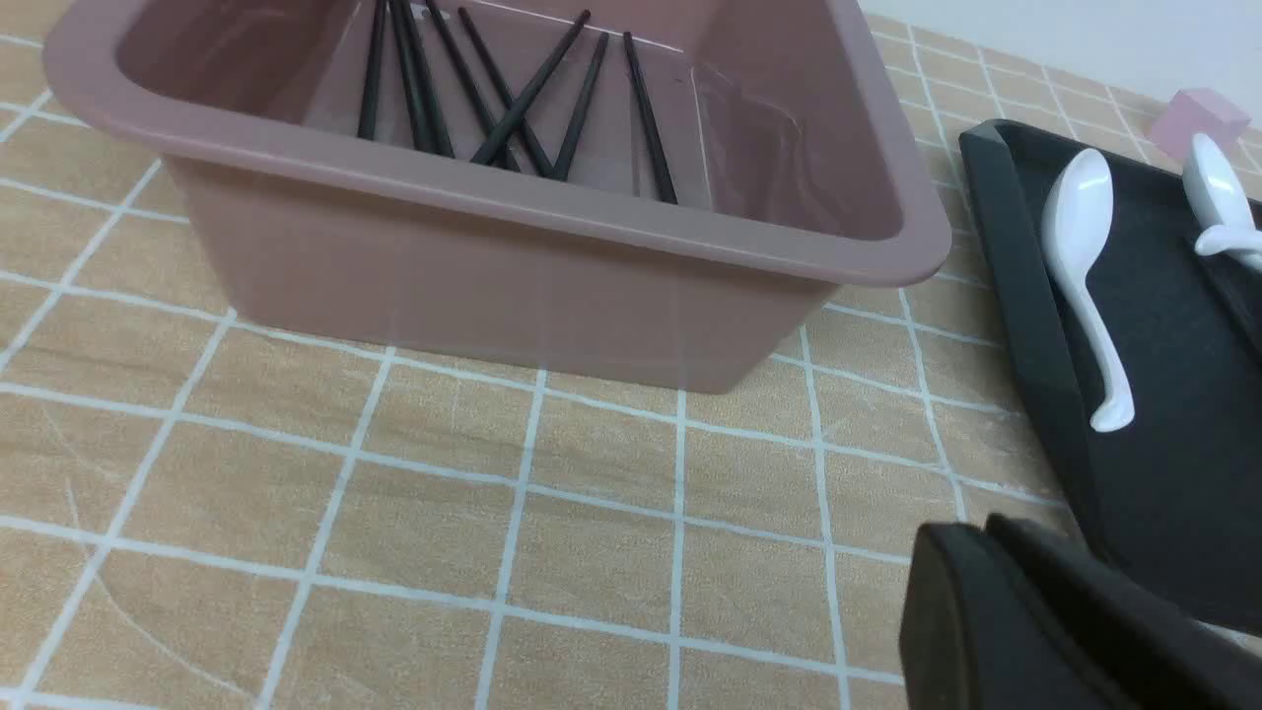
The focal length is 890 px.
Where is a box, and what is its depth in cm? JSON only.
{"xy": [492, 286], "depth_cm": 24.6}
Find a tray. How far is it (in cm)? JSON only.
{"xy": [1025, 325], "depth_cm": 33.6}
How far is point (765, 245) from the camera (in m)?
0.217
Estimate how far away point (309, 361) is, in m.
0.268
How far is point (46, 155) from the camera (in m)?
0.297
